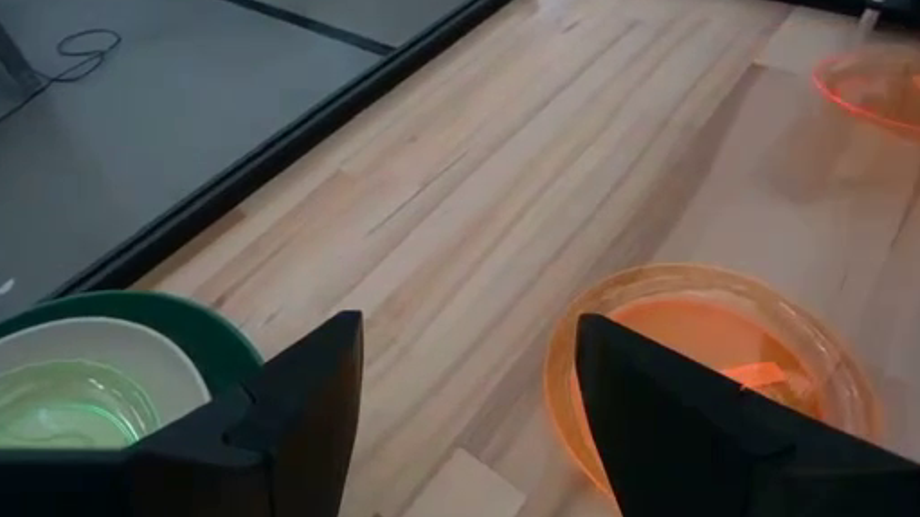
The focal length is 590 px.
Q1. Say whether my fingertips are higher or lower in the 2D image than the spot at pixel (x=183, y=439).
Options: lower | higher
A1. higher

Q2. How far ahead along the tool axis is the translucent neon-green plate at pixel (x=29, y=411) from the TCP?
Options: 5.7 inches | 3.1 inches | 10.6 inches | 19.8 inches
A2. 5.7 inches

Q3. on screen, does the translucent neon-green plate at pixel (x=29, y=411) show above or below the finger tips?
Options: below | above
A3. below

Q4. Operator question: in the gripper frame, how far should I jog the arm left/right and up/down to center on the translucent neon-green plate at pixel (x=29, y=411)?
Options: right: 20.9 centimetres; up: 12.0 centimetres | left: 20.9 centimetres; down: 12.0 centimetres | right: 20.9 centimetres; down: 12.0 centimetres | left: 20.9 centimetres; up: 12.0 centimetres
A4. left: 20.9 centimetres; down: 12.0 centimetres

